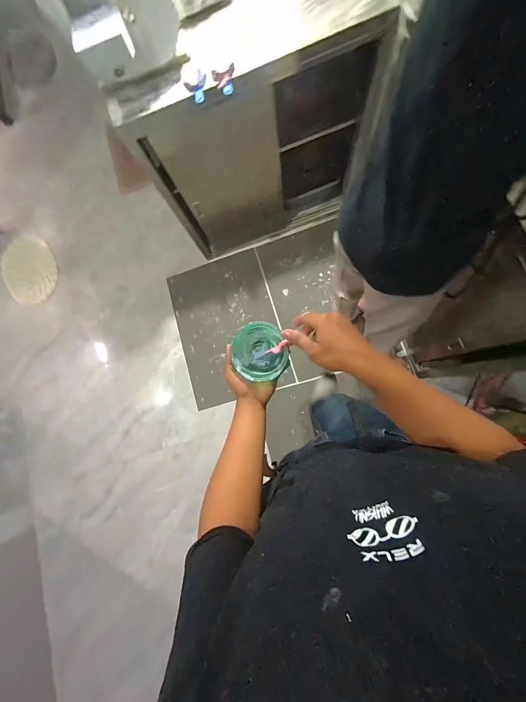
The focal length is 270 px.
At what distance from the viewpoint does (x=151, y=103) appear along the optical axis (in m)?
0.785

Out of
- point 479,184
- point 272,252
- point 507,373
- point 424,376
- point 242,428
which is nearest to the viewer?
point 242,428

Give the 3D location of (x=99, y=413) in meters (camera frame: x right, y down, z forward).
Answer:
(-0.986, 0.373, 1.620)

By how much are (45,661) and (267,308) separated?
2165 mm

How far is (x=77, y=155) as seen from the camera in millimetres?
1954

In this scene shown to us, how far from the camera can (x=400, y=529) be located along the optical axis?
24.3 cm

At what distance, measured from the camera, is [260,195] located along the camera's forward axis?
4.423ft

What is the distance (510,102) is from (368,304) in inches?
20.80

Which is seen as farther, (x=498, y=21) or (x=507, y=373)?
(x=507, y=373)

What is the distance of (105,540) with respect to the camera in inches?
56.27

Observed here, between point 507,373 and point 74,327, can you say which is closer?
point 507,373

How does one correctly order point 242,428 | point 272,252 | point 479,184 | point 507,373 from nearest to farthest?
point 242,428, point 479,184, point 507,373, point 272,252

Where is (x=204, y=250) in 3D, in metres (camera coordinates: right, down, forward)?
(-0.329, -0.564, 1.508)

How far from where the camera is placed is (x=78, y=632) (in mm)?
1283

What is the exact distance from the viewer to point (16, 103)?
182.8 centimetres

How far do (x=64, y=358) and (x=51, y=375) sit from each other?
12.9 centimetres

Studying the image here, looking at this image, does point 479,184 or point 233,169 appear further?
point 233,169

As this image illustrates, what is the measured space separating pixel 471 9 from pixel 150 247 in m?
1.709

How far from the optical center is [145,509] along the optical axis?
4.782 ft

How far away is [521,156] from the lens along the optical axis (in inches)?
23.04

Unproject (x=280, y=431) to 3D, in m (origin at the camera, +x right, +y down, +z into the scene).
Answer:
(0.093, 0.440, 1.465)

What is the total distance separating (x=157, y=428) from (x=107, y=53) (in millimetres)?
1516

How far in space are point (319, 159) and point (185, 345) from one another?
1.167m
